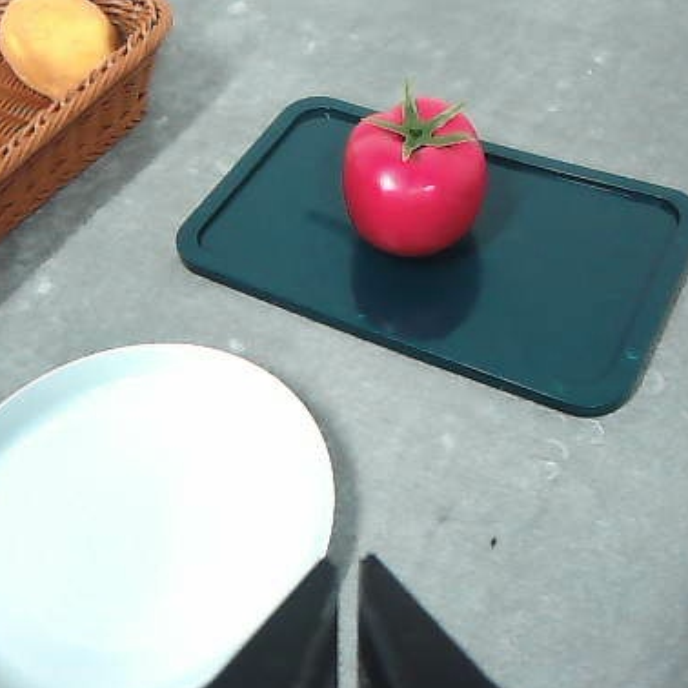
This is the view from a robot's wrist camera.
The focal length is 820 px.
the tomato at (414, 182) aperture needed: 0.07 meters
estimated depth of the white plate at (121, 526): 0.37 meters
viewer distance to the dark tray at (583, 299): 0.43 meters
